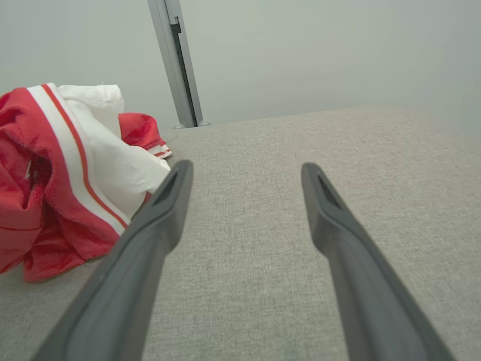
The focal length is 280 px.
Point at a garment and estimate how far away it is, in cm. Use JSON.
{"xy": [32, 180], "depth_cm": 17.2}
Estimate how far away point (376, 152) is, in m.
0.315
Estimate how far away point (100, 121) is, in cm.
21.1
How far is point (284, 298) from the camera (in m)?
0.182
